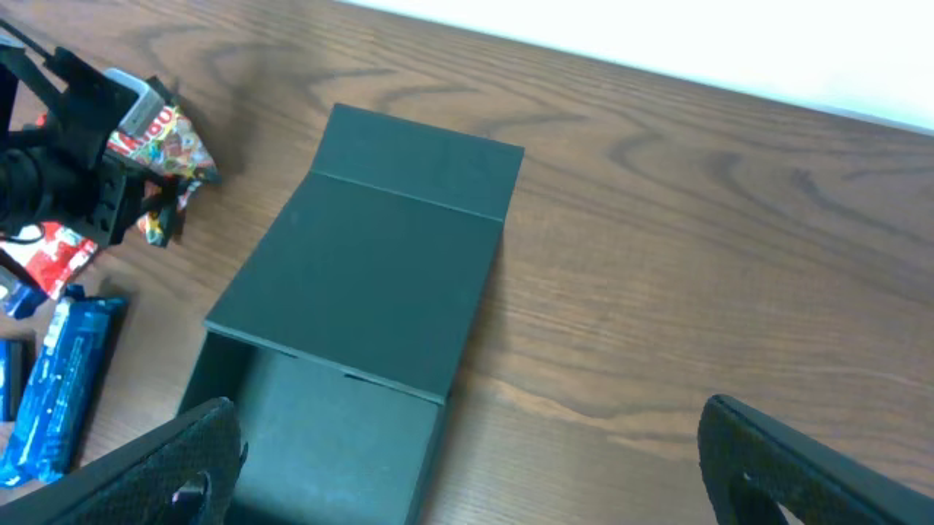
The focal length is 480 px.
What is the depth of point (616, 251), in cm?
44.0
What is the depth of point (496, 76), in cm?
48.3
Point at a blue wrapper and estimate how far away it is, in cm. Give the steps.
Location: (50, 417)
Edges: (28, 480), (92, 298)
Size in the image = √((92 − 28)² + (480 − 298)²) = 193 px
True size ≈ 16.4 cm
Distance = focal length × true size / size in the image = 480 × 16.4 / 193 = 40.8 cm
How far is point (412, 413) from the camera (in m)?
0.423
